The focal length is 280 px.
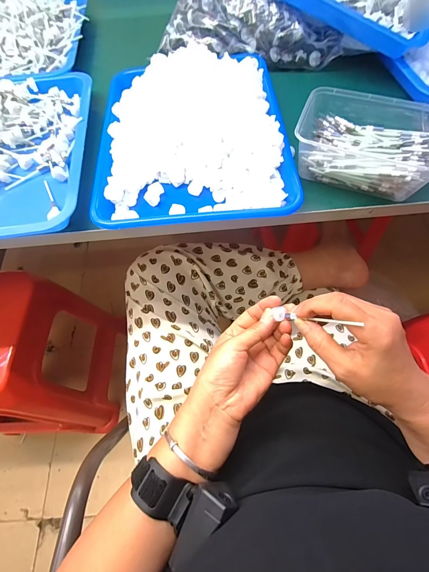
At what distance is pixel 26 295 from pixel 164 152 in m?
0.47

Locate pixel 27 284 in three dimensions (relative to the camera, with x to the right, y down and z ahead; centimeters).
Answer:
(-42.2, -0.3, 62.5)

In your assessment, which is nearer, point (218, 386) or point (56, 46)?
point (218, 386)

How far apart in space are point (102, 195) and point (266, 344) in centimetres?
26.9

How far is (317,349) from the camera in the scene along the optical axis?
0.26 meters

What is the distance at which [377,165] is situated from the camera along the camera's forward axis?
0.33m

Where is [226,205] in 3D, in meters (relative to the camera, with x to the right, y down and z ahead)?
(0.015, -0.098, 0.337)

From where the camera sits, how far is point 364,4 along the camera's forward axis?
0.42m

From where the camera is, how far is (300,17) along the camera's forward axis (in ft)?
1.49

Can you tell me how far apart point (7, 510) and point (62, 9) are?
132.4cm

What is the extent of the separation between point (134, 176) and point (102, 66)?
1.136ft

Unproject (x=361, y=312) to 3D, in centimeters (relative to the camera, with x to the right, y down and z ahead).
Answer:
(12.7, 2.3, 23.8)

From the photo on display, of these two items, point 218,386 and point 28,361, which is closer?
point 218,386

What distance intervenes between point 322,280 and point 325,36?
1.387 ft

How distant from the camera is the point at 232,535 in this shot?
0.697 feet

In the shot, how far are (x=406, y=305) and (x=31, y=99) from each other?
3.863 ft

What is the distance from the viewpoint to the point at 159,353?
1.476 feet

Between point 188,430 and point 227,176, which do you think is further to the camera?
point 227,176

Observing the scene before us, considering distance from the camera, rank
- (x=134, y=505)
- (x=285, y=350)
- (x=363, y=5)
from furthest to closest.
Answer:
(x=363, y=5) > (x=285, y=350) > (x=134, y=505)

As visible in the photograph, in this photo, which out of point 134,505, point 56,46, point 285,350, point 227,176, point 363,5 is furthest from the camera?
point 56,46

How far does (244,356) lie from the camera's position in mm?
279

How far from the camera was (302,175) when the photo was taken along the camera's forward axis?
37.1 cm

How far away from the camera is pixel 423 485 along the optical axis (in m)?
0.23
